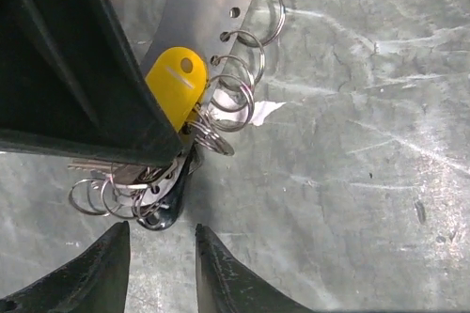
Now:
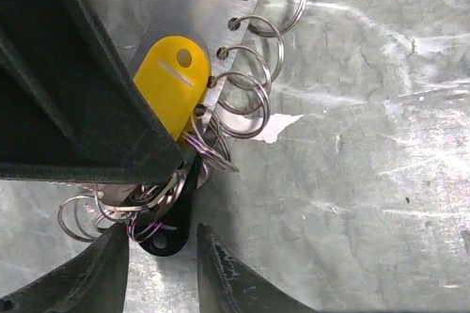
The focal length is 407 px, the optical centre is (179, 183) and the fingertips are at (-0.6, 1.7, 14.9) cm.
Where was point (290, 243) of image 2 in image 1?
[273, 212]
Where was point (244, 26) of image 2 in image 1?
[233, 39]
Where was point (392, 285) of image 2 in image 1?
[358, 248]
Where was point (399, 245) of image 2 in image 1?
[363, 214]
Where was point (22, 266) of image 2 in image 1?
[37, 232]
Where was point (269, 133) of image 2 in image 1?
[257, 117]
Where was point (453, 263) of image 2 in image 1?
[408, 229]
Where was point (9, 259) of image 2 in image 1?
[26, 226]
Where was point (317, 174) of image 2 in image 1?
[296, 152]
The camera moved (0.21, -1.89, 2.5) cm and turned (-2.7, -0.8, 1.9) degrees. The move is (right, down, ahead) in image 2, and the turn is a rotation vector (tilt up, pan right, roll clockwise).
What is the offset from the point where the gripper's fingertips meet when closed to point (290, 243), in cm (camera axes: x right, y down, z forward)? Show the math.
In image 1: (273, 212)
Lens distortion: small
Corrected for the turn = (273, 212) rotated by (2.7, 0.8, -1.9) degrees = (279, 190)
Disparity in y = 190 - 243 = -53 px
Pixels from centre = 190 - 183 = 7 px
Depth = (focal length * move down - pixels from centre * move ahead) / disparity = (407 * (-1.89) - 7 * 2.5) / (-53) = (-769.23 - 17.5) / (-53) = -786.73 / (-53) = 14.8 cm
Right of the camera = (x - centre x) * depth / focal length = (290 - 179) * 14.8 / 407 = 4.0 cm
Down from the camera = (y - centre y) * depth / focal length = (243 - 183) * 14.8 / 407 = 2.2 cm
Offset = (right, down, depth) - fingertips = (4.0, 2.2, 14.8) - (-0.6, 1.7, 14.9) = (4.6, 0.5, -0.1) cm
Between the fingers? maybe
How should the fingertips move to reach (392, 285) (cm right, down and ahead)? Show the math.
In image 1: (358, 248)
Lens distortion: small
Corrected for the turn = (358, 248) rotated by (2.7, 0.8, -1.9) degrees = (365, 223)
Disparity in y = 223 - 285 = -62 px
Pixels from centre = 223 - 183 = 40 px
Depth = (focal length * move down - pixels from centre * move ahead) / disparity = (407 * (-1.89) - 40 * 2.5) / (-62) = (-769.23 - 100) / (-62) = -869.23 / (-62) = 14.0 cm
Right of the camera = (x - centre x) * depth / focal length = (392 - 179) * 14.0 / 407 = 7.3 cm
Down from the camera = (y - centre y) * depth / focal length = (285 - 183) * 14.0 / 407 = 3.5 cm
Offset = (right, down, depth) - fingertips = (7.3, 3.5, 14.0) - (-0.6, 1.7, 14.9) = (7.9, 1.8, -0.9) cm
Between the fingers? no
